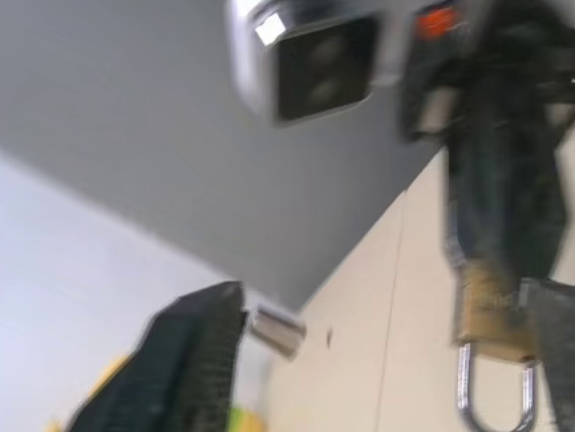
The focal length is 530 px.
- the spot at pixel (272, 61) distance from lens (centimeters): 15.7
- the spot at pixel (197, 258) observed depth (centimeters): 90.4
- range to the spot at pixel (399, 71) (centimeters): 17.6
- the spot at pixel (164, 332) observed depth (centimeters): 7.9
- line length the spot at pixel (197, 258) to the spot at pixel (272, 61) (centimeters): 77.0
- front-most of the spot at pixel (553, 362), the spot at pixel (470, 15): spot at pixel (553, 362)
